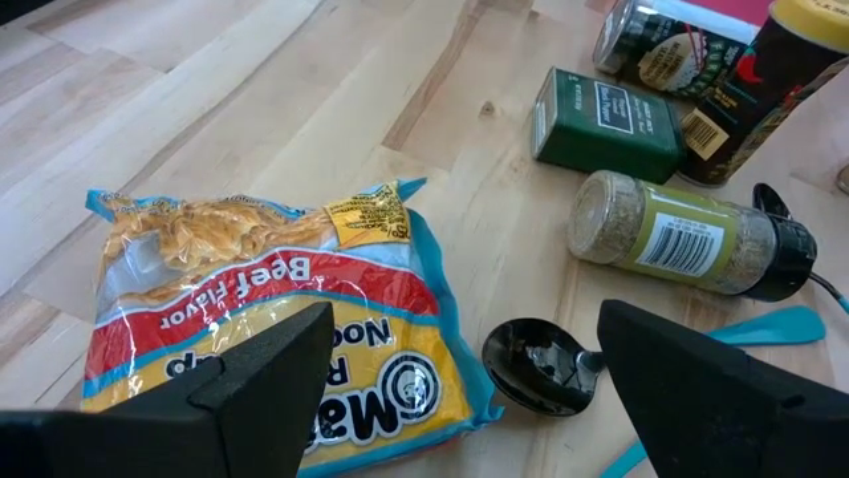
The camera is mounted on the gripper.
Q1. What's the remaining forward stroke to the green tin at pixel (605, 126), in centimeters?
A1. 15.5 centimeters.

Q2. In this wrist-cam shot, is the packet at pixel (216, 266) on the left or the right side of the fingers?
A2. Left.

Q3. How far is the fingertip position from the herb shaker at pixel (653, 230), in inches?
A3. 5.0 inches.

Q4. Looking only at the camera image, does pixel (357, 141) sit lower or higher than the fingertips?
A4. Higher.

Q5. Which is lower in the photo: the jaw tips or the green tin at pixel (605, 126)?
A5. The jaw tips.

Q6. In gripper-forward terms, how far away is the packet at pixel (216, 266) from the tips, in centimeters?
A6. 3.7 centimeters.

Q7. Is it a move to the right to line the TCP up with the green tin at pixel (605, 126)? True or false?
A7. True.

